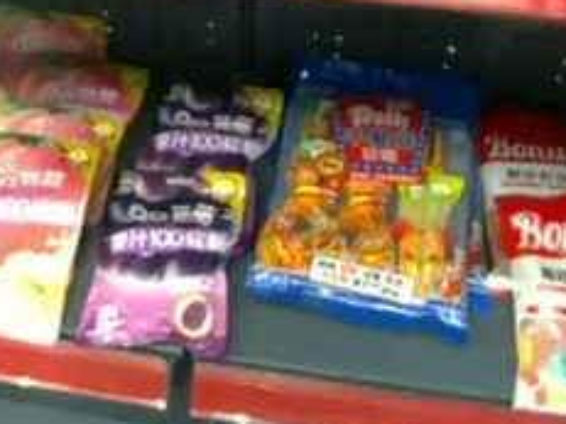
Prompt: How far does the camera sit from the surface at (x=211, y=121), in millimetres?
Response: Depth: 684 millimetres.

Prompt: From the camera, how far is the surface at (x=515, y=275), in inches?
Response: Estimated at 23.8 inches.

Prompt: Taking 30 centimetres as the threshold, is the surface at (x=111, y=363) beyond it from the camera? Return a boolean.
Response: True

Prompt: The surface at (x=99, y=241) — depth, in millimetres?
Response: 620 millimetres.

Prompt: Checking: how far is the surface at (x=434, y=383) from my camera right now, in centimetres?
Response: 58.4 centimetres or so.

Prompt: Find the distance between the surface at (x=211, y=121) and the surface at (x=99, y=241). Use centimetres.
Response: 14.5 centimetres or so.

